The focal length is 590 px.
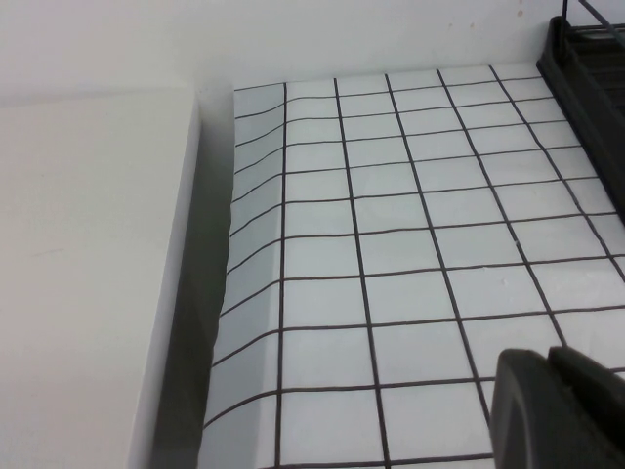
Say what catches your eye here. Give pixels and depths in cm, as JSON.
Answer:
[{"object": "gridded table", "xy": [391, 224], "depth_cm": 39.6}]

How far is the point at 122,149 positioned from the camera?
0.496 m

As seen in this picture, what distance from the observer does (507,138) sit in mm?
472

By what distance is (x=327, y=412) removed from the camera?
0.948 ft

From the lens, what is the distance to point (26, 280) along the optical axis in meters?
0.378

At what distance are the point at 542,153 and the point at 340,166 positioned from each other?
15.3cm

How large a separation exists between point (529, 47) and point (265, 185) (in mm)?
303

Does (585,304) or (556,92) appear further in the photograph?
(556,92)

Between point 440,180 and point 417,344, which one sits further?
point 440,180

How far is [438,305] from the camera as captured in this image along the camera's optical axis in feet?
1.108

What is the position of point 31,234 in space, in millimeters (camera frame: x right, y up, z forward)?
(-196, 4, 414)

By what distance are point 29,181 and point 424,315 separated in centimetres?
32.6

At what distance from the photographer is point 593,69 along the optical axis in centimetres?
50.3

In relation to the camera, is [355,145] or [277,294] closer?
[277,294]

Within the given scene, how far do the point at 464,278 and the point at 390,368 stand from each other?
0.081m

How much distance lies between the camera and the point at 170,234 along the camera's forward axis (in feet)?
1.345

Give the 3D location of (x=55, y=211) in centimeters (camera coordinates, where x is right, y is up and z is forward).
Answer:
(-18.8, 2.1, 43.4)

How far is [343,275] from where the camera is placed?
360 millimetres
